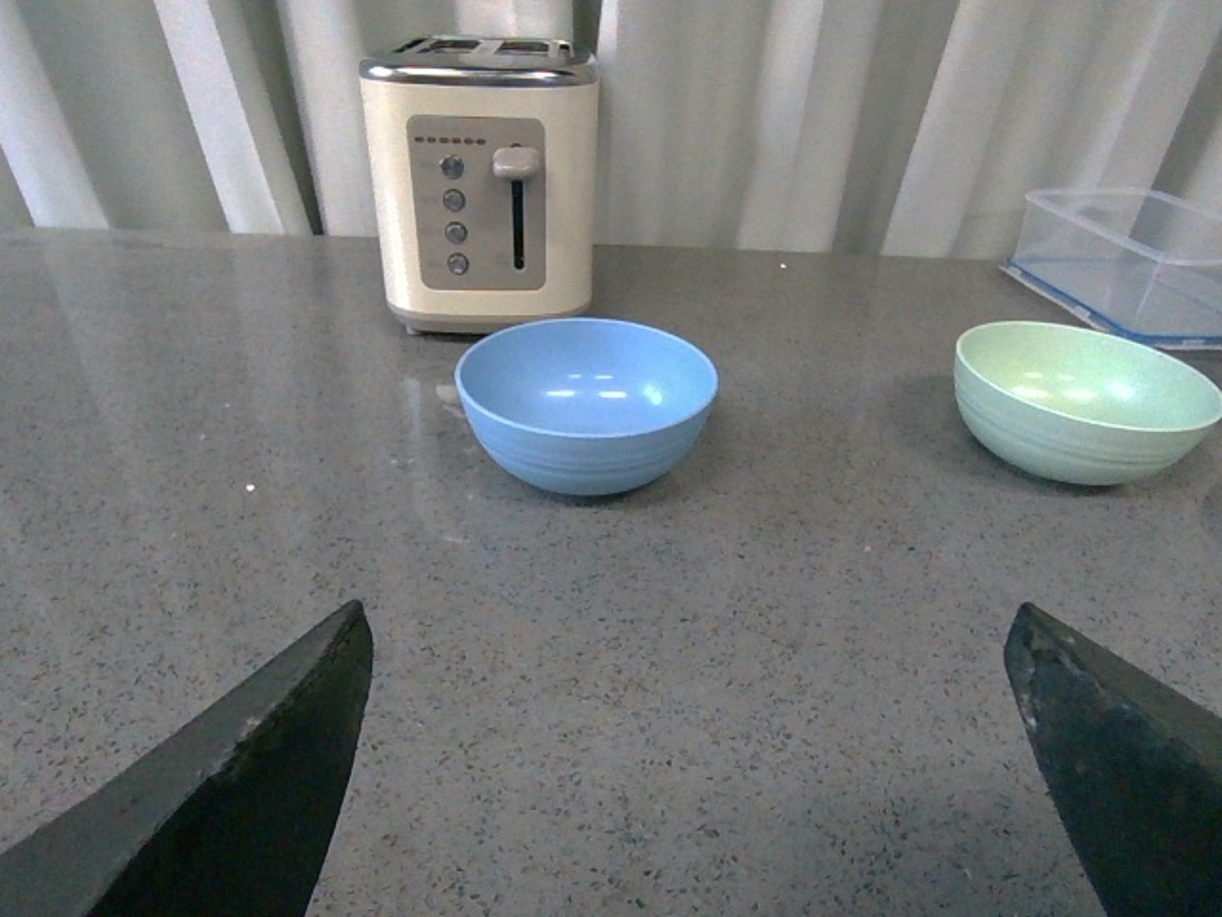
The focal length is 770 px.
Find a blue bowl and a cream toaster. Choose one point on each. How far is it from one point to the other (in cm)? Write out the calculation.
Blue bowl: pixel (583, 405), depth ≈ 46.0 cm
Cream toaster: pixel (482, 125), depth ≈ 47.0 cm
Gap across the image ≈ 18.6 cm
Depth gap = 47.0 - 46.0 = 1.0 cm
Straight-line distance = sqrt(gap across the image^2 + depth gap^2) = sqrt(18.6^2 + 1.0^2) = 18.6 cm
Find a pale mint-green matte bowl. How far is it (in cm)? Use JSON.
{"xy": [1072, 425], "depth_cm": 38.2}
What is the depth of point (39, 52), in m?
0.682
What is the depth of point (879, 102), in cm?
72.5
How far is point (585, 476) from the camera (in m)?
0.365
